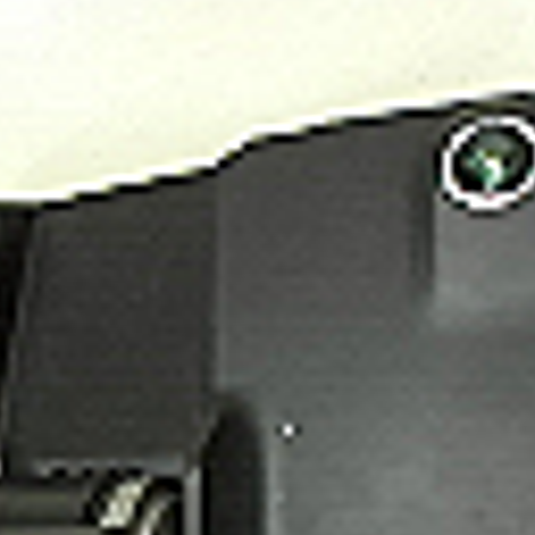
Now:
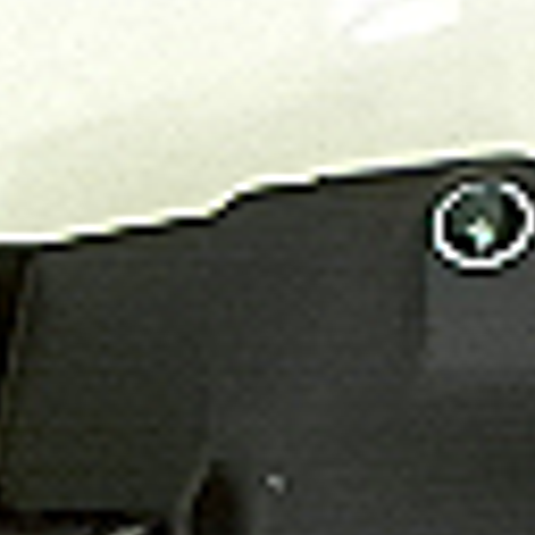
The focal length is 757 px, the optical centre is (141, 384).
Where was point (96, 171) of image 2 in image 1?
[98, 130]
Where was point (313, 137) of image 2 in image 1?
[317, 88]
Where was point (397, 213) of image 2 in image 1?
[403, 156]
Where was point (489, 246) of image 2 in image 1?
[497, 187]
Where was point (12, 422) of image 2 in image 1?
[21, 380]
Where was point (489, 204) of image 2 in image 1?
[497, 145]
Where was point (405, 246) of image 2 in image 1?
[413, 189]
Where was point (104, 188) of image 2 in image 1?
[107, 147]
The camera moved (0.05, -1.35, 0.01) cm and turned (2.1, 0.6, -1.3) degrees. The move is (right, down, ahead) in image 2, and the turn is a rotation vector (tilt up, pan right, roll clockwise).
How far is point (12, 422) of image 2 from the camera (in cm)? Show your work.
In image 1: (21, 380)
Lens distortion: small
Corrected for the turn = (21, 380) rotated by (-2.1, -0.6, 1.3) degrees = (13, 405)
Shift in y = 405 - 422 = -17 px
Pixels from centre = 405 - 384 = 21 px
Depth = (focal length × move down - pixels from centre × move ahead) / shift = (757 × (-1.35) - 21 × 0.01) / (-17) = (-1021.95 - 0.21) / (-17) = -1022.16 / (-17) = 60.1 cm
